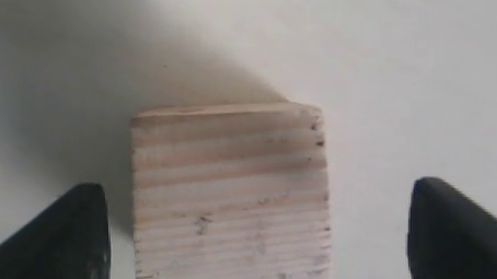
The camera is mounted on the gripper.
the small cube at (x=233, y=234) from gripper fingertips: 2.1 cm
